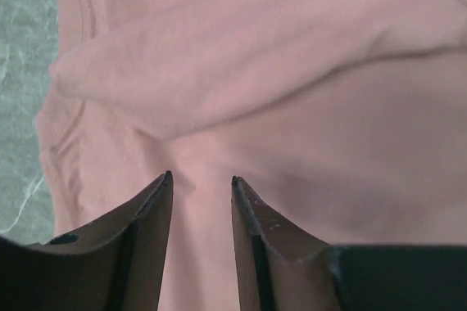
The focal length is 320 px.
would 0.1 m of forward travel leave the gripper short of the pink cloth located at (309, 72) no
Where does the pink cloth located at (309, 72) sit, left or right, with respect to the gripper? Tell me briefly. It's right for the pink cloth located at (309, 72).
